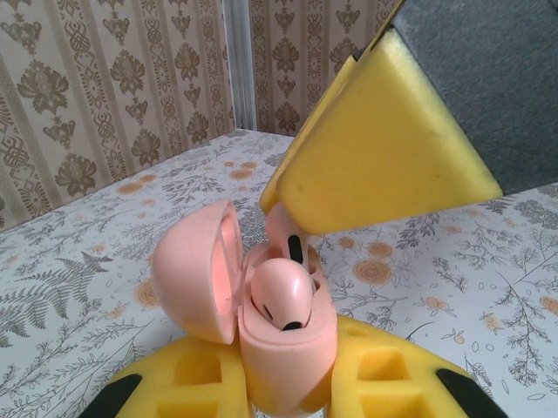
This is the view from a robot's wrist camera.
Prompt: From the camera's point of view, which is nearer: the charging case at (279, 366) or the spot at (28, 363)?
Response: The charging case at (279, 366).

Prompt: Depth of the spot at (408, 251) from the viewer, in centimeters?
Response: Roughly 38.4 cm.

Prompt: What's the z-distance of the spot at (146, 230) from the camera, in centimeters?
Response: Roughly 44.1 cm.

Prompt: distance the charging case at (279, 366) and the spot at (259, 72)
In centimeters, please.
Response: Roughly 82.0 cm.

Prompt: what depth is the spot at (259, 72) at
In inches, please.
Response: Roughly 31.5 in.

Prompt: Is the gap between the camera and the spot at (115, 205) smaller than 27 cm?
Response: No.

